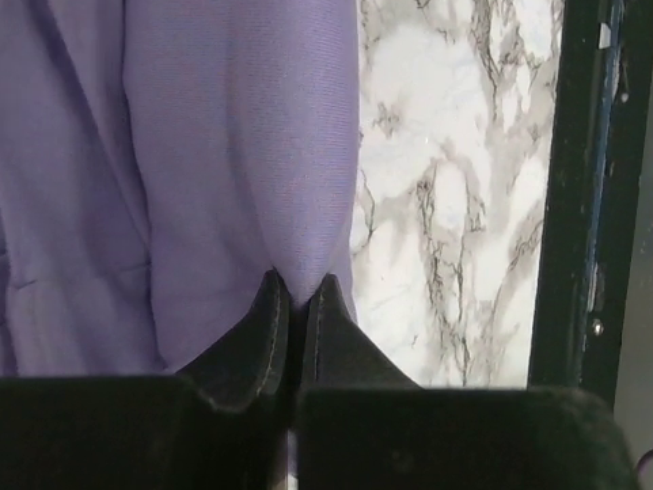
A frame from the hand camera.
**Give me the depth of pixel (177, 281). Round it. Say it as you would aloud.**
sixteen centimetres

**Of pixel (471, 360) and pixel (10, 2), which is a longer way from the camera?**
pixel (471, 360)

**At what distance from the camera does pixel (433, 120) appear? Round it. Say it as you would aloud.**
twenty-six centimetres

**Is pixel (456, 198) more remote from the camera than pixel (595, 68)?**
no

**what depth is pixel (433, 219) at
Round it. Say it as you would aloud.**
twenty-seven centimetres

